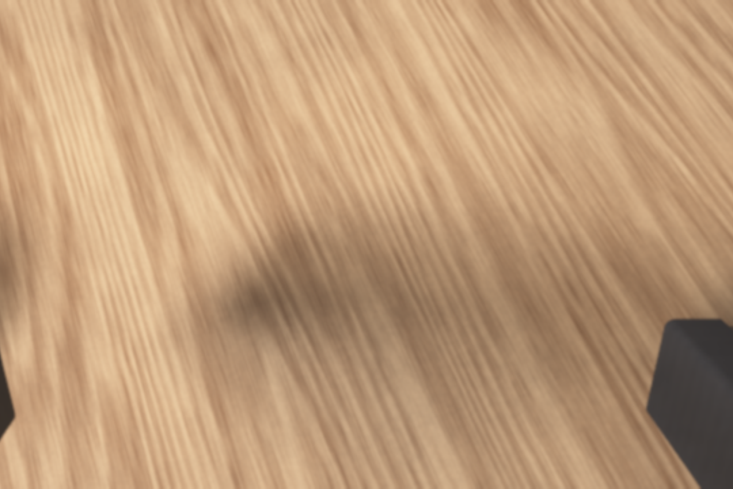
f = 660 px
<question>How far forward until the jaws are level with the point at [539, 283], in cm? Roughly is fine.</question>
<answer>2 centimetres</answer>
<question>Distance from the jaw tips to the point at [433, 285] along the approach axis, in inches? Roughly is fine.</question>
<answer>1 inch</answer>
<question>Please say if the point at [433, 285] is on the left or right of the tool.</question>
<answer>right</answer>
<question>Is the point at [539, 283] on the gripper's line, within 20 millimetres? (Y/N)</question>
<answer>N</answer>
